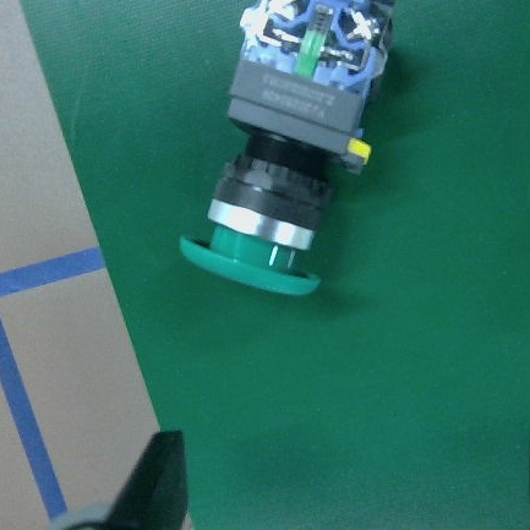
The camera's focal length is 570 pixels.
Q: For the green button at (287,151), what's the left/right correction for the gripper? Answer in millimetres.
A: Left: 18 millimetres.
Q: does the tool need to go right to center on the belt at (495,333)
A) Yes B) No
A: A) Yes
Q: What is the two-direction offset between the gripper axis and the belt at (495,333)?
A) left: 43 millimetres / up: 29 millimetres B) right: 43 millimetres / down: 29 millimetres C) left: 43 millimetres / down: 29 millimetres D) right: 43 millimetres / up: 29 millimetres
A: D) right: 43 millimetres / up: 29 millimetres
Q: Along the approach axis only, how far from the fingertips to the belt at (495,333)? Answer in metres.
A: 0.012 metres.
